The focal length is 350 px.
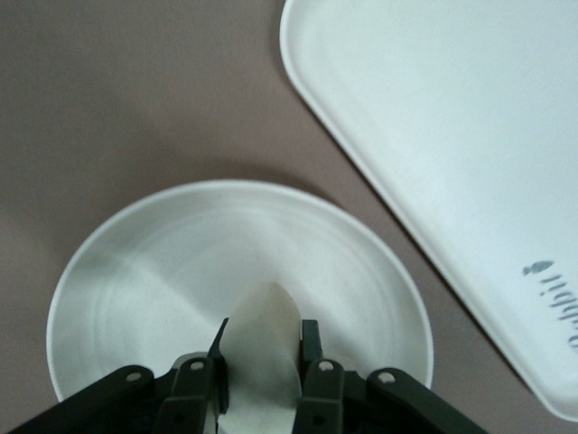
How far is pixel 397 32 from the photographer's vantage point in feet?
0.502

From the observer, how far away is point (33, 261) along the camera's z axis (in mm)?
187

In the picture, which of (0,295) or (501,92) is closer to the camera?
(501,92)

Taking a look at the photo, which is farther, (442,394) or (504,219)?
(442,394)

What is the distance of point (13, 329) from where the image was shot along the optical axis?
199 millimetres

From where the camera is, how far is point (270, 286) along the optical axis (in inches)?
6.37

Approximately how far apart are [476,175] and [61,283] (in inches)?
7.96

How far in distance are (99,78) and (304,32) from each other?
0.316ft

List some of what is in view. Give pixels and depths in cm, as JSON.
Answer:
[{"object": "pale bun", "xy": [261, 337], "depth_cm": 12.0}, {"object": "plate", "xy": [181, 262], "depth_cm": 16.9}, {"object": "tray", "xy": [452, 117], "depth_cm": 16.4}]

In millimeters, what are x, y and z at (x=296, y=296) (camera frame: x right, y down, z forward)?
(2, 37, 175)

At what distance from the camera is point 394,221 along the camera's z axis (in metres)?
0.184

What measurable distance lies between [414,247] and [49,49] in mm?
201

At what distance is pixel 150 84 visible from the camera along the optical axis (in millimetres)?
162

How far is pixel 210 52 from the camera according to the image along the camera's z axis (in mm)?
159

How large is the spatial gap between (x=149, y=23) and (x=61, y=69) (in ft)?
0.151

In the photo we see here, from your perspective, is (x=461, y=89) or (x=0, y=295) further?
(x=0, y=295)

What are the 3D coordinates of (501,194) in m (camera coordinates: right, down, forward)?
(0.105, -0.013, 0.174)

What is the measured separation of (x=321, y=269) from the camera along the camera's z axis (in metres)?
0.169
